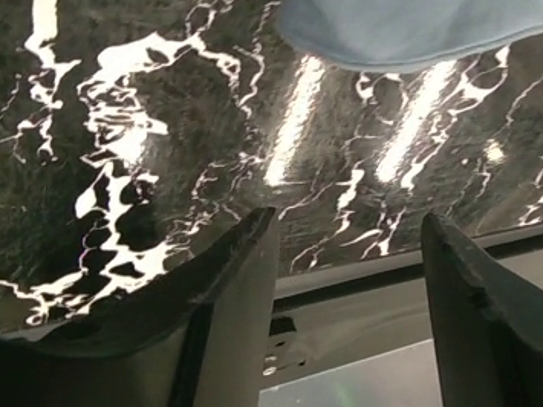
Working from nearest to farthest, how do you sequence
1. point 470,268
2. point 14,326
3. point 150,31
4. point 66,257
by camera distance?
point 470,268 → point 150,31 → point 66,257 → point 14,326

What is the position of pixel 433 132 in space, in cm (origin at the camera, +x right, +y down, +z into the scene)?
(7.3, -3.2, 25.9)

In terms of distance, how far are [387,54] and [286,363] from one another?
0.973 feet

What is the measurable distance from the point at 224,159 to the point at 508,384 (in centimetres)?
17.6

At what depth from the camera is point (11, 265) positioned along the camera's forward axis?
239mm

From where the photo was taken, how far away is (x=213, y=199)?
0.246 metres

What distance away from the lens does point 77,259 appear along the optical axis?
0.249m

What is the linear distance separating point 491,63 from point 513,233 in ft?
0.652

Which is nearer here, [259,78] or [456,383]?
[456,383]

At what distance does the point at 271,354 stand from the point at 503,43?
0.856 ft

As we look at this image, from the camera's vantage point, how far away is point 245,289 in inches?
4.05

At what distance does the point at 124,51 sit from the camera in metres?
0.173

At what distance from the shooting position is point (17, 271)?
0.798 feet

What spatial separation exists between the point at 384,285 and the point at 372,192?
12.0cm

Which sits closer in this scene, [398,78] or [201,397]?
[201,397]

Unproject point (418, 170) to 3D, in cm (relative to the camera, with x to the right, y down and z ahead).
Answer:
(7.1, -1.6, 28.3)

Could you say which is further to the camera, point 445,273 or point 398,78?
point 398,78

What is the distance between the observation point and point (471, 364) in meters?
0.080

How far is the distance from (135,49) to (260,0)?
0.126 ft

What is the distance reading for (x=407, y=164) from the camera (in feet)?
0.903

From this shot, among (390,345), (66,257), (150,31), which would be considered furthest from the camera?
(390,345)

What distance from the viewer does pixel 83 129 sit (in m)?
0.193

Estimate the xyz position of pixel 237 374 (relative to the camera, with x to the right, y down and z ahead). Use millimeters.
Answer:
(-5, 26, 96)
